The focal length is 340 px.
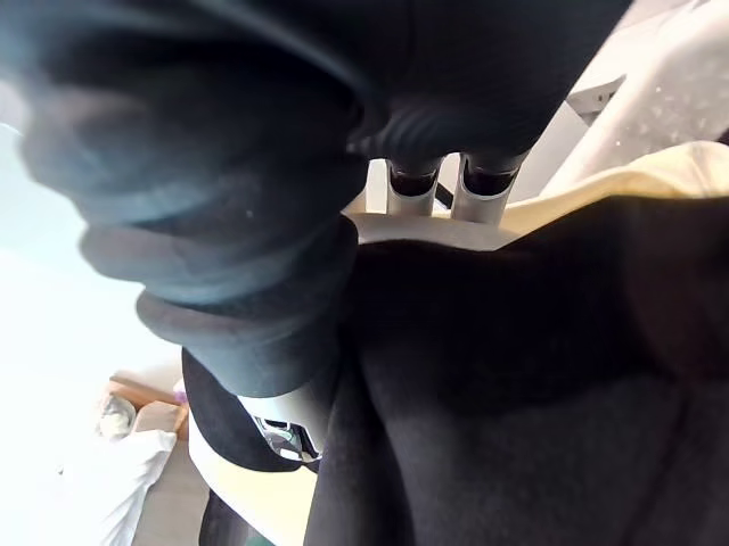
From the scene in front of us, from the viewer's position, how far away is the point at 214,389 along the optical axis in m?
0.108

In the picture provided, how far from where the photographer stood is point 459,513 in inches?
3.27

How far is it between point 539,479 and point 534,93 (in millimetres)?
95

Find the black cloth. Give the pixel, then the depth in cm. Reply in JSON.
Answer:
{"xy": [513, 375], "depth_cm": 9.5}

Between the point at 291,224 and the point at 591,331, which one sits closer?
the point at 291,224

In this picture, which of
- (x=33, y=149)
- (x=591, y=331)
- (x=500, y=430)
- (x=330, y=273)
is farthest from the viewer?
(x=591, y=331)

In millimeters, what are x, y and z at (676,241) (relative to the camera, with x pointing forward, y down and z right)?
(142, -19, 133)

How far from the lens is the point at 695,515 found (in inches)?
3.52

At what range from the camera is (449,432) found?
8.3 centimetres

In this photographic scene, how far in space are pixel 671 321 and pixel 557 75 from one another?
12.1 centimetres

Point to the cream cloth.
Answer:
[594, 199]

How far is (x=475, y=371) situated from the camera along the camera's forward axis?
0.092 meters

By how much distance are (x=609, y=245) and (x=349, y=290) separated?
0.109 m

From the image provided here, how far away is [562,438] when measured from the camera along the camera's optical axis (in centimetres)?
9.3

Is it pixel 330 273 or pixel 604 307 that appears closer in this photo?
pixel 330 273

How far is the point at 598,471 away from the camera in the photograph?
0.098 meters

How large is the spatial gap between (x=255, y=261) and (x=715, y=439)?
0.370 ft

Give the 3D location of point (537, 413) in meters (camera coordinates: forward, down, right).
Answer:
(0.091, 0.034, 0.048)

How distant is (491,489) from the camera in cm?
8.5
